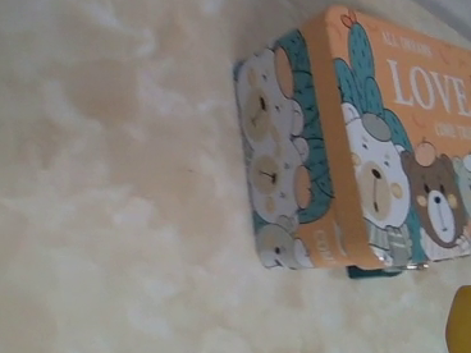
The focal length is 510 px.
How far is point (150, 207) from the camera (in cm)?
24.1
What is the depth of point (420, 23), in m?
0.470
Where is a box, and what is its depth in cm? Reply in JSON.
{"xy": [379, 163], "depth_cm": 23.5}
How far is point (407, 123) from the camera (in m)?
0.261
